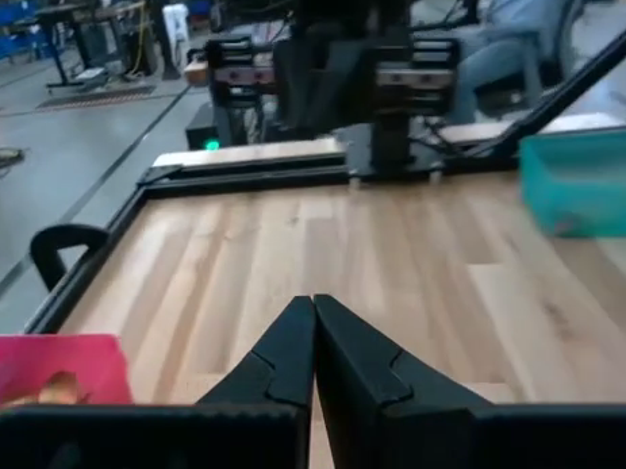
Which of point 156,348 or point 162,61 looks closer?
point 156,348

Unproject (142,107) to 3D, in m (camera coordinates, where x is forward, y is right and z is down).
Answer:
(4.296, -1.721, -1.284)

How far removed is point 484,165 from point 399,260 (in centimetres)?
23.4

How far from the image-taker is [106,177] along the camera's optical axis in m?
2.954

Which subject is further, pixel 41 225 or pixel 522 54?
pixel 41 225

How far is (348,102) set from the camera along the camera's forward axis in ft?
0.963

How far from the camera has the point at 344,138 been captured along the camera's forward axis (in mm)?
700

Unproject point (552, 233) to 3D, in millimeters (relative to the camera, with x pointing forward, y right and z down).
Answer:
(479, 249, -1)

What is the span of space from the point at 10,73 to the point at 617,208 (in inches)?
270.26

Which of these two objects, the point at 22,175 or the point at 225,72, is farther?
the point at 22,175

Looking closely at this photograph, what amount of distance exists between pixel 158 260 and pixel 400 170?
33.3 cm

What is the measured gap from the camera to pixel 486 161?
0.607 m

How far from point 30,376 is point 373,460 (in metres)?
0.362

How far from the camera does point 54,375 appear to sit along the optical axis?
0.325m

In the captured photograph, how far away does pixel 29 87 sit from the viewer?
16.779ft

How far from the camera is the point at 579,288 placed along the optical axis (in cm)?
40.8

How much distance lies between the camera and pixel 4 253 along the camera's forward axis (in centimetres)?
222.4

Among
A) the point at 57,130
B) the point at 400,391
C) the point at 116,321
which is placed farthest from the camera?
the point at 57,130

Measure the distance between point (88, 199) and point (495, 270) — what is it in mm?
2782

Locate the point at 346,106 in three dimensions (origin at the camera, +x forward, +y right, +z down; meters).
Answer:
(0.294, 0.022, -0.085)

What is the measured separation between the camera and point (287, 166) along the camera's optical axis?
0.670 metres

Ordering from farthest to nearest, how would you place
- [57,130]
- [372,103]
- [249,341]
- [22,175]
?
[57,130]
[22,175]
[249,341]
[372,103]

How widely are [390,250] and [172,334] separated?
0.242 m
